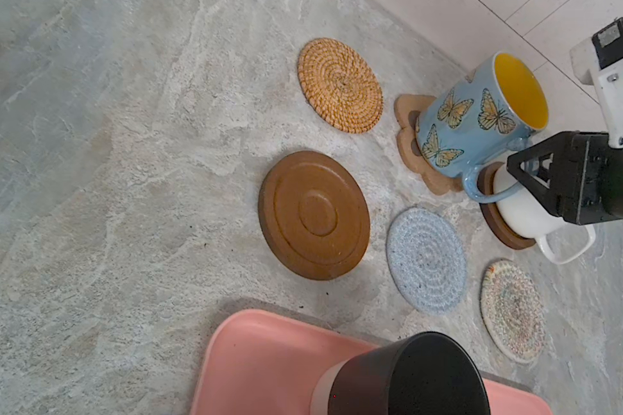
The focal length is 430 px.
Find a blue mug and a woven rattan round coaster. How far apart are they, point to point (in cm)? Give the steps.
Blue mug: pixel (485, 119), depth ≈ 42.3 cm
Woven rattan round coaster: pixel (340, 84), depth ≈ 46.1 cm
Offset in the image plane ≈ 14.8 cm
Depth offset = 46.1 - 42.3 = 3.8 cm
Straight-line distance = √(offset in the image plane² + depth offset²) = √(14.8² + 3.8²) = 15.3 cm
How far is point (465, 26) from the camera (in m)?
0.608
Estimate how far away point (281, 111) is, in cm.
41.1
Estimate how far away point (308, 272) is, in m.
0.357
